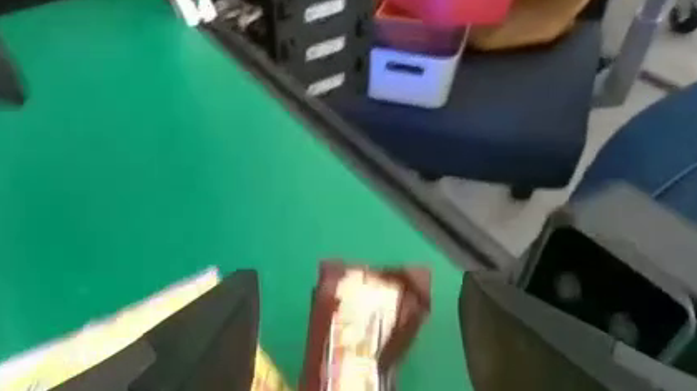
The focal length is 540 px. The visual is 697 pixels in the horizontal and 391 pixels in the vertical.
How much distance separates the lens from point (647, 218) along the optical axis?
147 millimetres

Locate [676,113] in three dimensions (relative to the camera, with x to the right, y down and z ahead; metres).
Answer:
(0.275, -0.069, 0.475)

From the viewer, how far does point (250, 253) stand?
8.19 inches

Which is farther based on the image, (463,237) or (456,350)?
(463,237)

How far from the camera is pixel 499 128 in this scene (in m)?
0.752

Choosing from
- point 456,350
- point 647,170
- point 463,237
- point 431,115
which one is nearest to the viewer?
point 456,350

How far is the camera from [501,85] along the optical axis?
81.7 cm

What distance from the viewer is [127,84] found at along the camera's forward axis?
0.305 meters

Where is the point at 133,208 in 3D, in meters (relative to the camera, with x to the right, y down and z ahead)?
(-0.093, 0.006, 0.227)

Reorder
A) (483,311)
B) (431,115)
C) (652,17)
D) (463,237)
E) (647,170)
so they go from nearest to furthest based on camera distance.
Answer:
(483,311)
(463,237)
(647,170)
(431,115)
(652,17)

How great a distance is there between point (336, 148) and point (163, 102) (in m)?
0.106

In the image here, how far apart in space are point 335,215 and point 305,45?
1.174 feet

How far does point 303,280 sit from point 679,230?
0.118 m

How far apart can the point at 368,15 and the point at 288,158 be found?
0.368m

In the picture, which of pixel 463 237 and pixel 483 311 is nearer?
pixel 483 311

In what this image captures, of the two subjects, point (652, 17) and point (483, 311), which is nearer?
point (483, 311)

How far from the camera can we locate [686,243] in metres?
0.140

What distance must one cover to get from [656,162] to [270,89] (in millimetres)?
326

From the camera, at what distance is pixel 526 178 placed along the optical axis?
2.544 ft

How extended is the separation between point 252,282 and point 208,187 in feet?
0.484

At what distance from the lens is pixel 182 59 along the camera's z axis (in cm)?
32.7

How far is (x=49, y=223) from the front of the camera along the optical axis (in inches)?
8.65

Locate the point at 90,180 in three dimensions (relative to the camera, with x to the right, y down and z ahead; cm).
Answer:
(-12.0, -0.7, 24.1)
